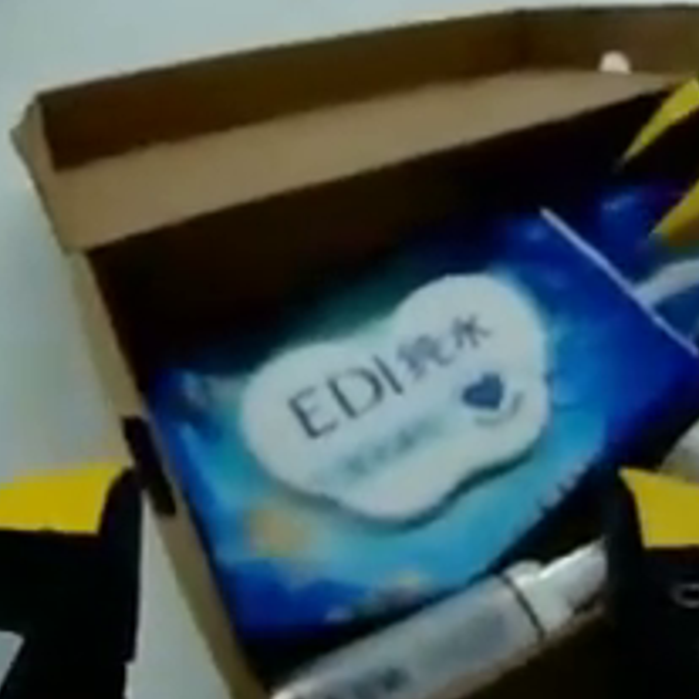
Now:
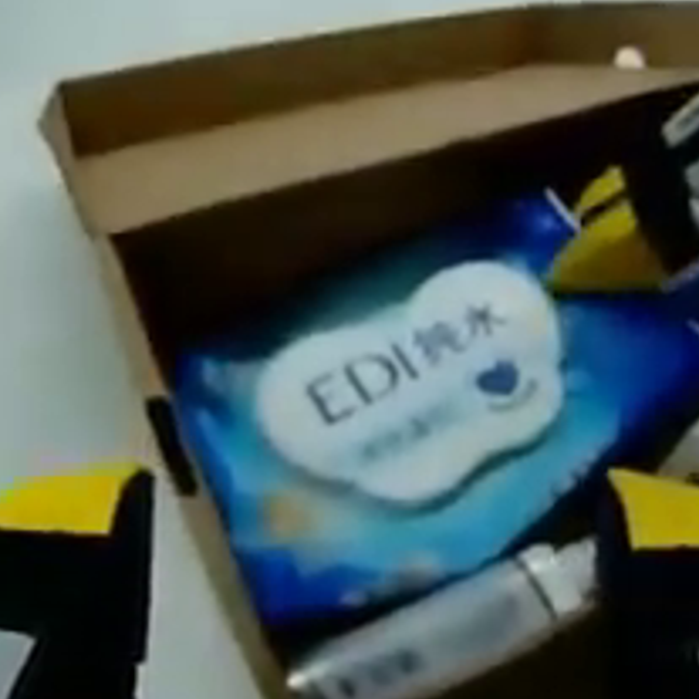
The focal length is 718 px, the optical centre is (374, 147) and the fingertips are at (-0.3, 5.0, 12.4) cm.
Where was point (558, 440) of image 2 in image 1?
[545, 454]
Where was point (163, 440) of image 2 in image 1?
[141, 459]
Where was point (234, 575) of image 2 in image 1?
[212, 595]
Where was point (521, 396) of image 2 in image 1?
[507, 410]
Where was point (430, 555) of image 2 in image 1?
[416, 572]
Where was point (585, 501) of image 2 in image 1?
[579, 511]
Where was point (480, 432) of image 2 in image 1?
[466, 447]
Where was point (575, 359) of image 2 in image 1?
[562, 371]
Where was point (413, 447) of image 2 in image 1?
[398, 462]
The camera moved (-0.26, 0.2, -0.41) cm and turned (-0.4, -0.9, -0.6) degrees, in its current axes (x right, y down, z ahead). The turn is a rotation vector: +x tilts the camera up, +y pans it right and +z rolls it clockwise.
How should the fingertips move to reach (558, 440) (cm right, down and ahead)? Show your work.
Match in image 1: (545, 454)
Lens distortion: too large to triangulate
Estimated depth ~ 21.7 cm
Right of the camera ~ 6.1 cm
Down from the camera ~ 9.7 cm
From the fingertips = (right, down, depth) - fingertips = (6.1, 9.7, 21.7) - (-0.3, 5.0, 12.4) = (6.4, 4.7, 9.3) cm
Would the fingertips close on that exact spot? no
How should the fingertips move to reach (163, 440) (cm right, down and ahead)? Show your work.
Match in image 1: (141, 459)
Lens distortion: too large to triangulate
Estimated depth ~ 16.3 cm
Right of the camera ~ -5.3 cm
Down from the camera ~ 7.3 cm
From the fingertips = (right, down, depth) - fingertips = (-5.3, 7.3, 16.3) - (-0.3, 5.0, 12.4) = (-5.0, 2.3, 3.9) cm
Would the fingertips close on that exact spot? no
